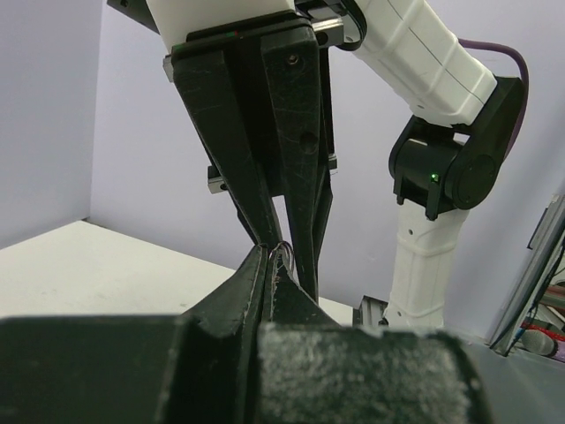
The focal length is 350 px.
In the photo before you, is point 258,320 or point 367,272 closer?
point 258,320

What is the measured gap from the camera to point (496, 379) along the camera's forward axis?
64.3 cm

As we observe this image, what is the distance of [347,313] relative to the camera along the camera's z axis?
0.75 meters

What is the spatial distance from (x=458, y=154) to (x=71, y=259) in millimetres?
716

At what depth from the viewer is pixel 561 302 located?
1.09 meters

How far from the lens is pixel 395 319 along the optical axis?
454 millimetres

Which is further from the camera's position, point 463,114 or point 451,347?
point 463,114

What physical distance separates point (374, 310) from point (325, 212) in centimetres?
64.4

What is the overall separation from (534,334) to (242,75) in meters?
0.89

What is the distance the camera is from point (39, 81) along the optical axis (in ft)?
2.19

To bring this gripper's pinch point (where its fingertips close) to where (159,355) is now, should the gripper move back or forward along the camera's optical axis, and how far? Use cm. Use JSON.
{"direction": "back", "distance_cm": 11.8}

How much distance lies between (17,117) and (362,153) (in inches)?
26.59

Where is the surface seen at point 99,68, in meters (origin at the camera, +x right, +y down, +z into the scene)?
(-0.423, -0.343, 0.801)

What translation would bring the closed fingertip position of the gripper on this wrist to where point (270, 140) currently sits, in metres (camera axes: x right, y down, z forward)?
(0.000, -0.052, 0.015)

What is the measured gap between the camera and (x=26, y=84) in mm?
644

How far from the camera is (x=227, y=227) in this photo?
32.99 inches

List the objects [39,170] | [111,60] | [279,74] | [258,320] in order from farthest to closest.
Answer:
[111,60] → [39,170] → [279,74] → [258,320]

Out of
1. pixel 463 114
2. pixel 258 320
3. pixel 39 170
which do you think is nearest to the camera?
pixel 258 320

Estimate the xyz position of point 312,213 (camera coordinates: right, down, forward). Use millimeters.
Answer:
(14, -1, 159)

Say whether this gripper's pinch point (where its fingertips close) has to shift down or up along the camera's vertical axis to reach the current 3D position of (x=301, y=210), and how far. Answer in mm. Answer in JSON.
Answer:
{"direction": "up", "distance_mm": 19}

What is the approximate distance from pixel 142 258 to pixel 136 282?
97 millimetres

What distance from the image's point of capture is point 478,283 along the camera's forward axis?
0.75 metres

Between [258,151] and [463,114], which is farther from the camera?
[463,114]

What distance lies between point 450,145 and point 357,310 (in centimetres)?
52.6

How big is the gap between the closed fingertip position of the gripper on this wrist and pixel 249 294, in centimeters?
5.7

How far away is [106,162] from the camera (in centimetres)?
86.4

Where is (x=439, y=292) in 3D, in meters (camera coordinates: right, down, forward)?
(0.194, 0.094, 0.423)
